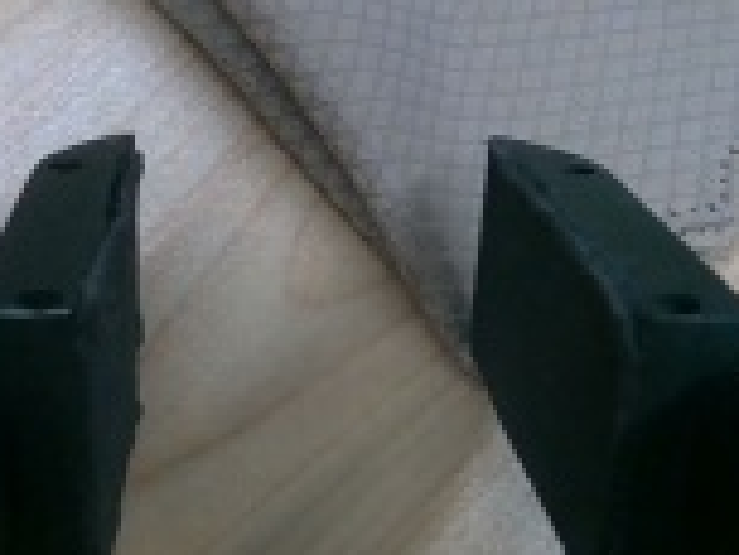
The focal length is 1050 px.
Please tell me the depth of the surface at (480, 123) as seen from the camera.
10.8 cm
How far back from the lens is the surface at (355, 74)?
10.3 cm
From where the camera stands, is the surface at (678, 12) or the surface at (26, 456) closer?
the surface at (26, 456)
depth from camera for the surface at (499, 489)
11.3 cm
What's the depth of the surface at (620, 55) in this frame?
11.7 cm
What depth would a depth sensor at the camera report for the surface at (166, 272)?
11.2 cm
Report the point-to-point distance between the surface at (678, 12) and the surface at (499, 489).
5.6 cm
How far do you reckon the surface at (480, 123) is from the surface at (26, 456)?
5.8 cm
